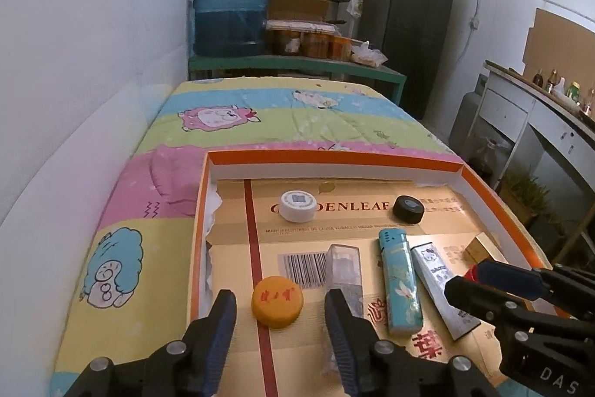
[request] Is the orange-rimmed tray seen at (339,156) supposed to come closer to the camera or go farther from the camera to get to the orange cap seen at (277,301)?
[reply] closer
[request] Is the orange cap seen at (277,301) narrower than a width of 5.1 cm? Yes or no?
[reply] Yes
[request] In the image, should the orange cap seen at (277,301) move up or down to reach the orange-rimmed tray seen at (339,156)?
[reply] up
